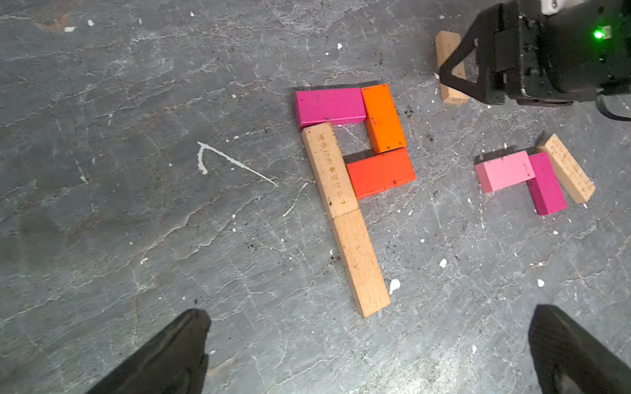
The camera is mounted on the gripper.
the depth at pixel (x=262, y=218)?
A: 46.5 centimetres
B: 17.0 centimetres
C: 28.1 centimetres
C

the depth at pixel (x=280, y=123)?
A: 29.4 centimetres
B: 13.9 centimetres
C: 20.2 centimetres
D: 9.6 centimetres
A

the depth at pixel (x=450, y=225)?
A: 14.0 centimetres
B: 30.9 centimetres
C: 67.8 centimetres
B

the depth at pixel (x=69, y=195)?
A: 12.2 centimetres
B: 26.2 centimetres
B

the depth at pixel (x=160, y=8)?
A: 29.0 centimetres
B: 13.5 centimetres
A

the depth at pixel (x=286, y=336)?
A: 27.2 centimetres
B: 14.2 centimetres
A

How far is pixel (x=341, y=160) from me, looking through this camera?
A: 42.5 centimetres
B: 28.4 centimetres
B

